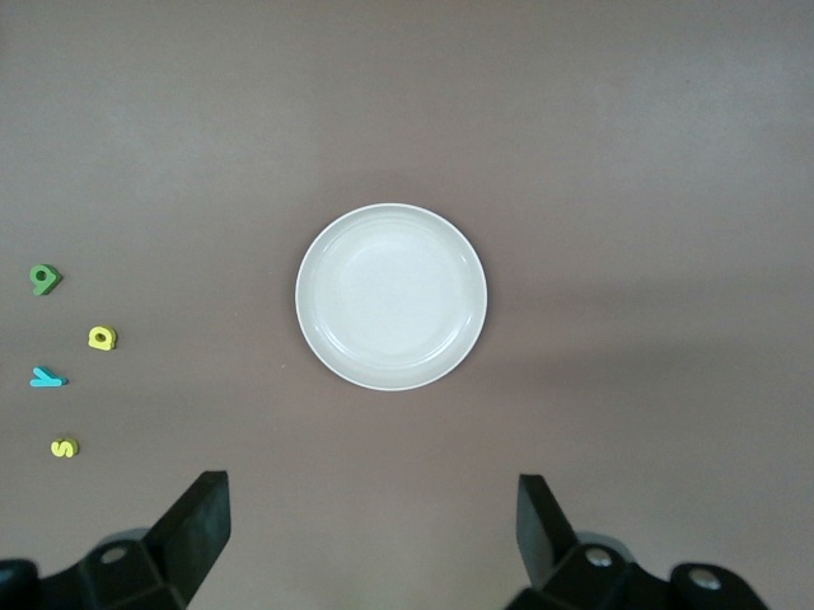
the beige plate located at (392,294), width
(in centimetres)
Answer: The beige plate located at (392,294) has a width of 20.0 centimetres.
